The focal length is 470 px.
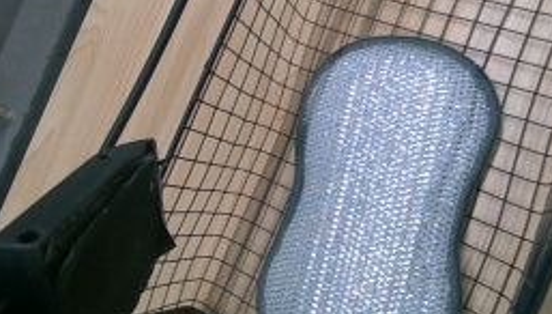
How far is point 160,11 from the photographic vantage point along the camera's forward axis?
1.054 feet

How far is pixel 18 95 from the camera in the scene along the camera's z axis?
3.978ft

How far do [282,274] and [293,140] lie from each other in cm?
7.2

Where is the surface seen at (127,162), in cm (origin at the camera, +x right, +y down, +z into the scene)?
(-2.5, 0.1, 8.1)

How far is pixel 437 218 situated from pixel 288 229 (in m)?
0.074

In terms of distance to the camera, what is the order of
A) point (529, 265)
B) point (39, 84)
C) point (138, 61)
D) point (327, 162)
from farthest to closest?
point (39, 84), point (138, 61), point (327, 162), point (529, 265)

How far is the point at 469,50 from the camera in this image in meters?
0.225

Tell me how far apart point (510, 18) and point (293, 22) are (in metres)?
0.118

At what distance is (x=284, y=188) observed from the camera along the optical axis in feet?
0.855

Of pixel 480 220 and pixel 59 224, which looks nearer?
pixel 59 224

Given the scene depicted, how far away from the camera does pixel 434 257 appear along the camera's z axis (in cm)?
20.7

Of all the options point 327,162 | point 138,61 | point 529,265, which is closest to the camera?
point 529,265

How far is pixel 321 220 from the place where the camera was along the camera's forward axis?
23.1cm

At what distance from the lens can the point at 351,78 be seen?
9.20 inches

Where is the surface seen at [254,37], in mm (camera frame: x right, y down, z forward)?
(-12, -72, 280)

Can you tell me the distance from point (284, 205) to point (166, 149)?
0.300 ft

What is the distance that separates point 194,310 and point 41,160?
0.178 metres

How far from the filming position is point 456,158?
0.687 ft

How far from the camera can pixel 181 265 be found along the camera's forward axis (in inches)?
11.01

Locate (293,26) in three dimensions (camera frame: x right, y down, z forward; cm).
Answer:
(1.1, -7.7, 27.1)

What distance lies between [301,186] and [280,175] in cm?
2.6

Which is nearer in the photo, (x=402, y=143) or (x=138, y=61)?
(x=402, y=143)

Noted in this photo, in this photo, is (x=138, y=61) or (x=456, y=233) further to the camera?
(x=138, y=61)
